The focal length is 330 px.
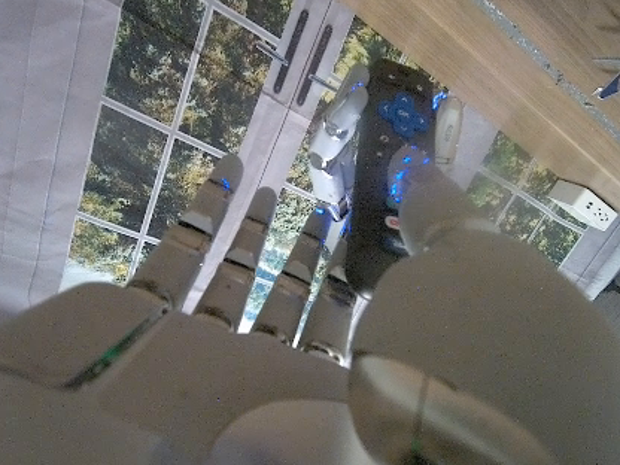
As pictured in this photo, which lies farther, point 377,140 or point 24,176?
point 24,176

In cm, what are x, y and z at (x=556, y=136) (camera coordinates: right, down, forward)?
(41.9, -14.9, 59.6)

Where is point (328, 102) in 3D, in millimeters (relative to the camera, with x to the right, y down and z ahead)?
(33, -221, 638)

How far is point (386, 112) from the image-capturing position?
0.203 m

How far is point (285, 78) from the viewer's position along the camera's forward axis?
0.607m

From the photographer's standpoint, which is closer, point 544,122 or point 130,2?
point 130,2

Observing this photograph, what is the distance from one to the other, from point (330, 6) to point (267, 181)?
291mm

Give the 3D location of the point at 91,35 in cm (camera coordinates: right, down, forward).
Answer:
(-33.9, -28.1, 52.5)

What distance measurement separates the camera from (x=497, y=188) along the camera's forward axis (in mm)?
783

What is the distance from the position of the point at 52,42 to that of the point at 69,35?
0.090ft

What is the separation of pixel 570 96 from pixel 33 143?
809 mm

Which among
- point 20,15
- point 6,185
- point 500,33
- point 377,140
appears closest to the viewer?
point 377,140

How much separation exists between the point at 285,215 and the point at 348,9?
35.1 cm

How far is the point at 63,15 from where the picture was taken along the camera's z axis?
1.671 ft

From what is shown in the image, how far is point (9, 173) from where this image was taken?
1.842 feet

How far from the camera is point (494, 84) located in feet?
1.792

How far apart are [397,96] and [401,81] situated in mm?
12

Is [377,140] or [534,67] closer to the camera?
[377,140]

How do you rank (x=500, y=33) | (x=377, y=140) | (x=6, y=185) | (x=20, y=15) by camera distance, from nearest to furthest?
1. (x=377, y=140)
2. (x=500, y=33)
3. (x=20, y=15)
4. (x=6, y=185)

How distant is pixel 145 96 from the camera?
1.864 ft

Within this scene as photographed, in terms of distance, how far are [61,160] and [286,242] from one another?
428 mm

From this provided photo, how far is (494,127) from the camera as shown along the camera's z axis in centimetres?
73.1

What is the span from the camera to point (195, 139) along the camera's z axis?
608mm
